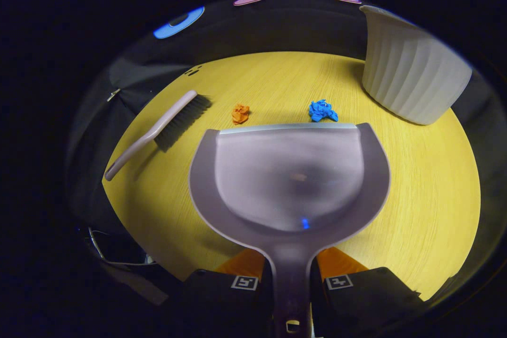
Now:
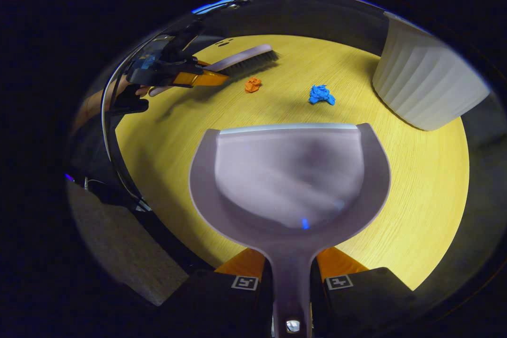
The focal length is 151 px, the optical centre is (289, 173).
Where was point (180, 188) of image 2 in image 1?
[191, 249]
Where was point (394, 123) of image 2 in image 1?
[396, 125]
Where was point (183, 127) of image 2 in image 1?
[172, 175]
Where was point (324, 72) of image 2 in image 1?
[312, 85]
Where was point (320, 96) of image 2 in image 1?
[324, 112]
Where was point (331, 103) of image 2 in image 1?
[335, 119]
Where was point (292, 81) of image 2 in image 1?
[283, 102]
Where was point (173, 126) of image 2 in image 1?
[161, 176]
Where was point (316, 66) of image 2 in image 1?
[302, 80]
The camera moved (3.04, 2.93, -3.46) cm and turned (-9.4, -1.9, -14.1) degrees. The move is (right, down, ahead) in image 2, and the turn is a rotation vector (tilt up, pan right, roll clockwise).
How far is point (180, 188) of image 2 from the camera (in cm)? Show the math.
Same point in image 1: (191, 249)
Lens distortion: too large to triangulate
Estimated depth: about 20.1 cm
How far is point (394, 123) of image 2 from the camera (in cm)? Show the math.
Same point in image 1: (396, 125)
Lens distortion: too large to triangulate
Estimated depth: about 21.2 cm
